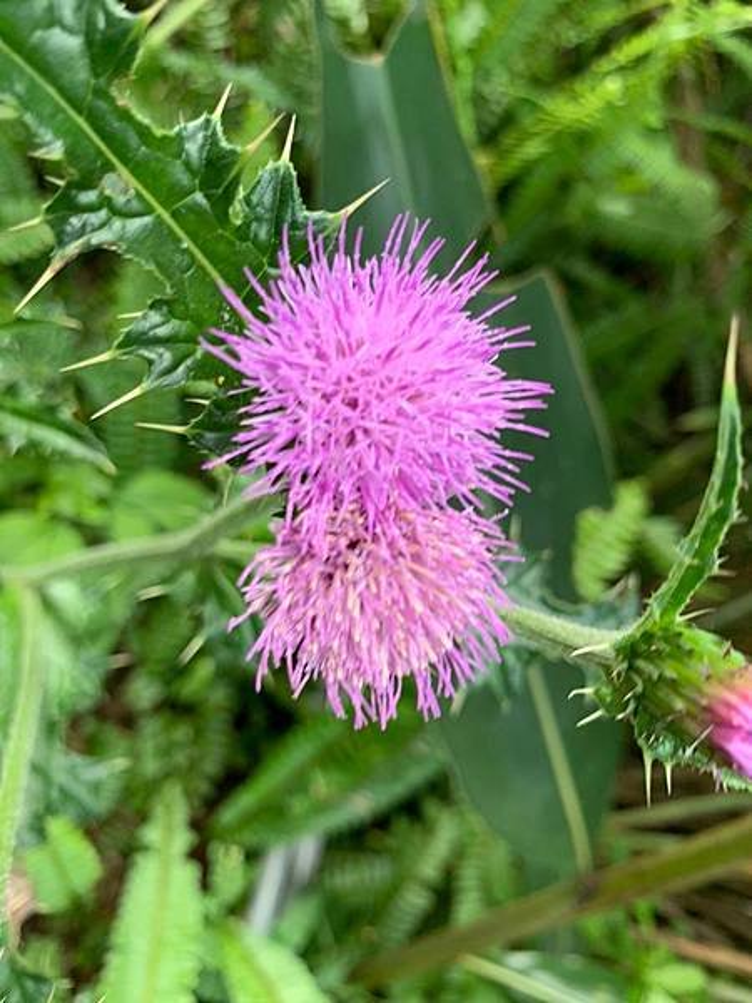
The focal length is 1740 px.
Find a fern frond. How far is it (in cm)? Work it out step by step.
Pixel: (157, 916)
Edges: (146, 1002), (176, 788)
Span in pixels = √((176 − 146)² + (1002 − 788)²) = 216 px
Actual span ≈ 3.3 cm
Distance = focal length × actual span ÷ span in pixels = 1740 × 3.3 ÷ 216 = 26.6 cm
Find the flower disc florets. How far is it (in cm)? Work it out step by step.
Pixel: (376, 381)
Edges: (219, 331), (537, 432)
Span in pixels = √((537 − 219)² + (432 − 331)²) = 334 px
Actual span ≈ 3.7 cm
Distance = focal length × actual span ÷ span in pixels = 1740 × 3.7 ÷ 334 = 19.3 cm
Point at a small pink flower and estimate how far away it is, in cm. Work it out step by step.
Pixel: (381, 607)
Edges: (238, 621), (505, 597)
Span in pixels = √((505 − 238)² + (621 − 597)²) = 268 px
Actual span ≈ 3.1 cm
Distance = focal length × actual span ÷ span in pixels = 1740 × 3.1 ÷ 268 = 20.1 cm
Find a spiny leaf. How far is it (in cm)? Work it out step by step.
Pixel: (711, 512)
Edges: (674, 619), (734, 325)
Span in pixels = √((734 − 674)² + (619 − 325)²) = 300 px
Actual span ≈ 3.3 cm
Distance = focal length × actual span ÷ span in pixels = 1740 × 3.3 ÷ 300 = 19.1 cm
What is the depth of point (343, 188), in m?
0.297
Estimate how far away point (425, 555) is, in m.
0.199
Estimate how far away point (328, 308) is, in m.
0.193
